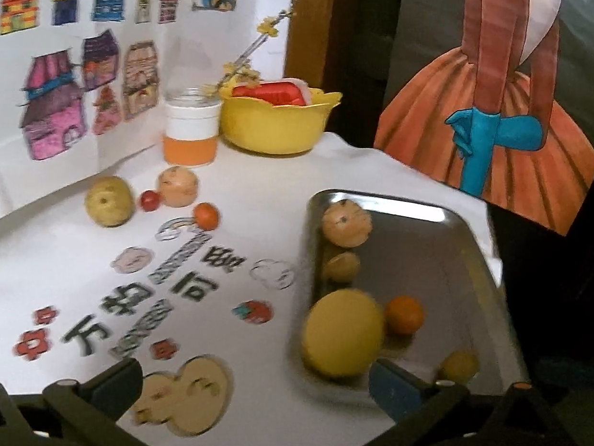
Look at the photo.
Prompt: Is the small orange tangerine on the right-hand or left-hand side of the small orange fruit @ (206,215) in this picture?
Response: right

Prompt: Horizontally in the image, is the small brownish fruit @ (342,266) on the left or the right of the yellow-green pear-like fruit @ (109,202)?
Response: right

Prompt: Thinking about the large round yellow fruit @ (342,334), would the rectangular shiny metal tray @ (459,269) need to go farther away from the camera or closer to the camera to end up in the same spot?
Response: closer

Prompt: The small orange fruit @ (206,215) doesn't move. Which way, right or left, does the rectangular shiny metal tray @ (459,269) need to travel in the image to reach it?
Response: left

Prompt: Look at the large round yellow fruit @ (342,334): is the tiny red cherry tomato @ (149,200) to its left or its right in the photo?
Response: left

